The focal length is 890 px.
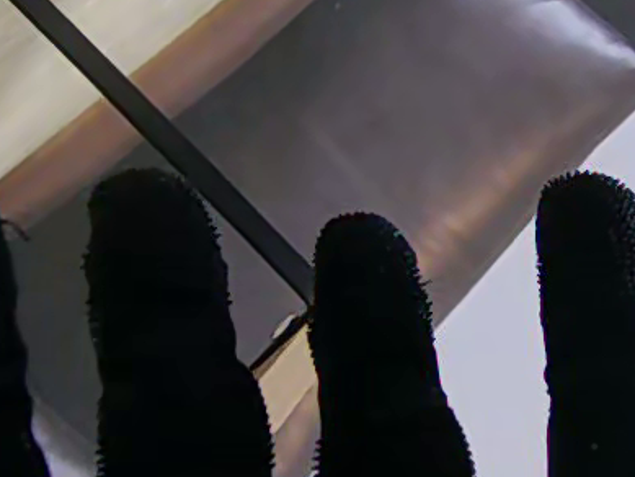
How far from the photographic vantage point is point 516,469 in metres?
0.500

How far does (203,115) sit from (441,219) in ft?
0.488

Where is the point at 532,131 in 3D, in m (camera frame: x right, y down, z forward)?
(0.132, -0.065, 0.533)

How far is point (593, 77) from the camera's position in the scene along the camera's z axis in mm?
542

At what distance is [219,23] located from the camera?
514 millimetres

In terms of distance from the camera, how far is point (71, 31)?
11.70 inches

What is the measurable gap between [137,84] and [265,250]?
238 mm

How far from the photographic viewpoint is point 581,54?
0.543 metres

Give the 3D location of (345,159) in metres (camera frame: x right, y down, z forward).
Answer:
(0.018, -0.046, 0.516)

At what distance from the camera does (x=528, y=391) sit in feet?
1.667

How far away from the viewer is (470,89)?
533 millimetres

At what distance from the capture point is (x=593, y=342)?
11.0 centimetres

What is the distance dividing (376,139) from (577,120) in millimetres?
127

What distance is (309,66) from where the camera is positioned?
52.2cm

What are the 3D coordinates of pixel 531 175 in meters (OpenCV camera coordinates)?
(0.130, -0.038, 0.529)
